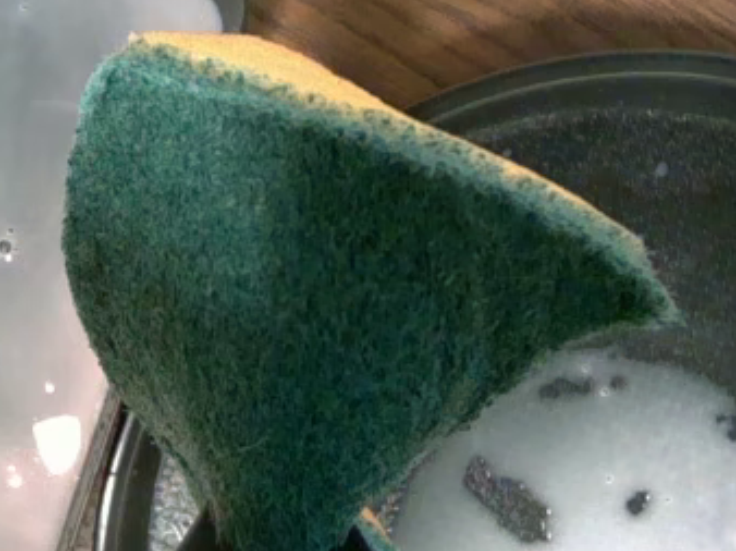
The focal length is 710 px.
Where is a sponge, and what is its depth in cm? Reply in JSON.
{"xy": [334, 271], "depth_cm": 6.9}
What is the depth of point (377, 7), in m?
0.236
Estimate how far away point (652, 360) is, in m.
0.251
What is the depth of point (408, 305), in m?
0.070
